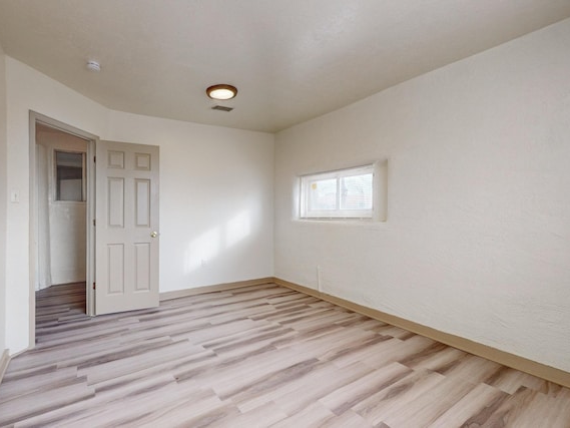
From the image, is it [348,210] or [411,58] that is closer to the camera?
[411,58]

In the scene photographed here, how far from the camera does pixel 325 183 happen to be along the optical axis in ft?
14.7

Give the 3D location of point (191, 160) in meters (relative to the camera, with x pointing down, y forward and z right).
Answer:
(-0.79, 4.49, -1.39)

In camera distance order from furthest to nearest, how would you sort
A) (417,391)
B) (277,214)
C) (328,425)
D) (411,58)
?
(277,214) > (411,58) > (417,391) > (328,425)

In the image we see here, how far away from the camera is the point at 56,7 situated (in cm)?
193

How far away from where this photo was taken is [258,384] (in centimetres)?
217

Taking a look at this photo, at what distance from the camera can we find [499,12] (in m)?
2.08

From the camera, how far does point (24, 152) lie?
262 cm

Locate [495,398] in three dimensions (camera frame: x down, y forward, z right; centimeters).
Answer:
(122, 206, 139)

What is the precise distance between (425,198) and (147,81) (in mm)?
3023

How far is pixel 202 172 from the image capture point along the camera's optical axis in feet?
15.1

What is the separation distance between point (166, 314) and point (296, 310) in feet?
5.15

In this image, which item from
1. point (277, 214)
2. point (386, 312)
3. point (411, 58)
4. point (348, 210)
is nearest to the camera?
point (411, 58)

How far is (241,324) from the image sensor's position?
130 inches

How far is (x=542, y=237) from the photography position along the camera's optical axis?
91.3 inches

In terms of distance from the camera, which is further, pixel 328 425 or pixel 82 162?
pixel 82 162

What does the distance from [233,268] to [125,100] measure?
2.80 meters

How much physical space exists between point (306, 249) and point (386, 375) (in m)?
2.43

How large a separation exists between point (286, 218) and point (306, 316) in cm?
183

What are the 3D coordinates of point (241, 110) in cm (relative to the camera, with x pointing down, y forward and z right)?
(-136, 401, -57)

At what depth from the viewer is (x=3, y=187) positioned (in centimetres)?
239

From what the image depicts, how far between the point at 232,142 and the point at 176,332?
116 inches
